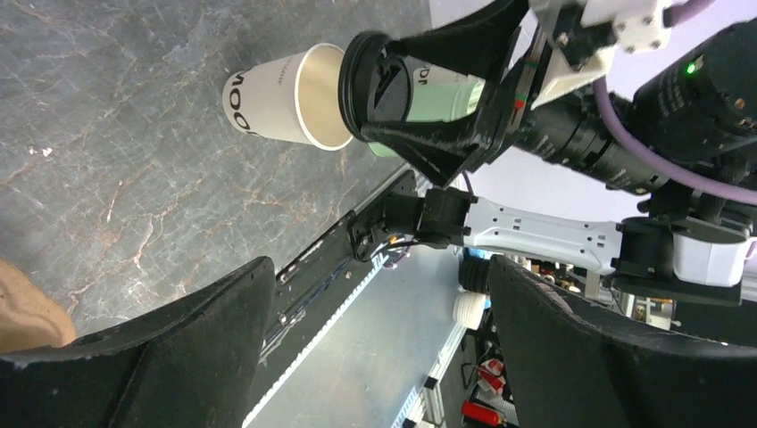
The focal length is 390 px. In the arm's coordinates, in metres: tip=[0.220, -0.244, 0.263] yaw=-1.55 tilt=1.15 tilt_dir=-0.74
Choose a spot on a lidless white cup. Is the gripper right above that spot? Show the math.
Lidless white cup: pixel (279, 95)
Spot straight below the gripper: (92, 212)
Gap right in the image ≈ 0.106 m
Gap up in the image ≈ 0.088 m
Image right, in the arm's axes = (cos(yaw), sin(yaw)) = (cos(-1.55), sin(-1.55)) = (0.021, -1.000)
Image up, in the arm's axes = (-sin(yaw), cos(yaw)) = (1.000, 0.021)
Move = gap right × image right + gap up × image up = 0.106 × (0.021, -1.000) + 0.088 × (1.000, 0.021) = (0.090, -0.104) m
Target = tip + move = (0.220, -0.244) + (0.090, -0.104) = (0.310, -0.348) m
Length of the move = √(0.090² + (-0.104)²) = 0.138 m
Lined up (within 0.02 m)? 0.138 ≥ 0.02, so no
